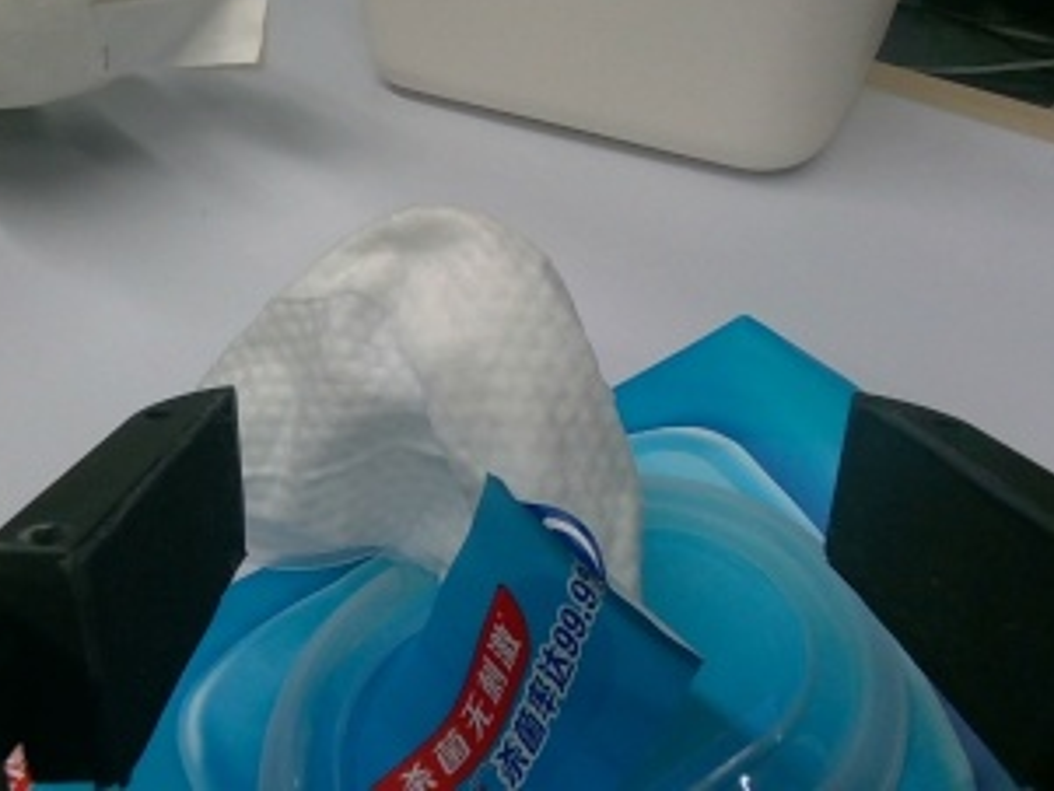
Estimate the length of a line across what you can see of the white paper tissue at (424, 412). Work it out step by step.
Actual size ≈ 6.1 cm
Edge pixels: (415, 557), (438, 212)
Size in pixels = √((438 − 415)² + (557 − 212)²) = 346 px
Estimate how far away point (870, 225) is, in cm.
31.1
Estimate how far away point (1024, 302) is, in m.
0.274
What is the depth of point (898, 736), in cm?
11.3
